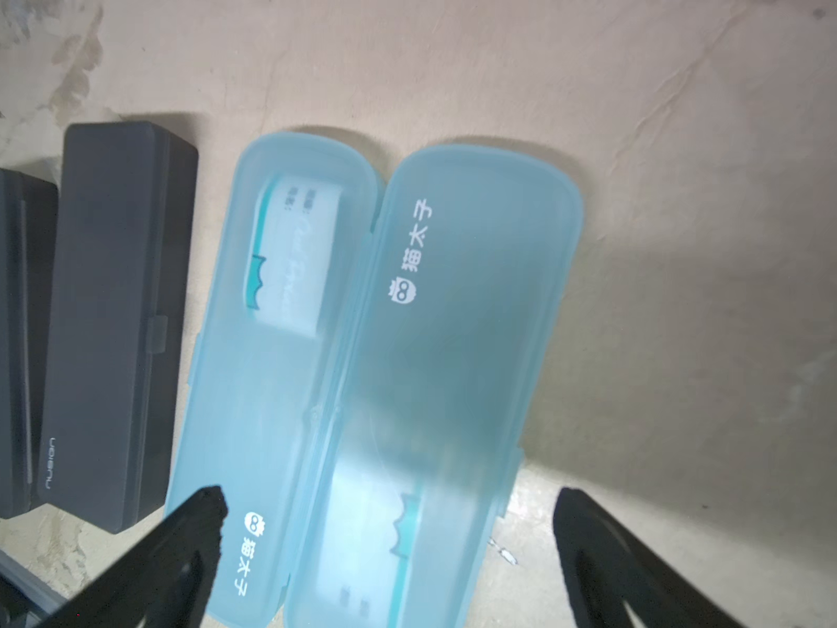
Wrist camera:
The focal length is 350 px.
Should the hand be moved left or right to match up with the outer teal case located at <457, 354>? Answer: right
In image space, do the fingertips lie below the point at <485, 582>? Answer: nope
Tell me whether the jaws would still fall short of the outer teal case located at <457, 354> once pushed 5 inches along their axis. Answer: nope
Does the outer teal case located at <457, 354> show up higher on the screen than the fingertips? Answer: yep
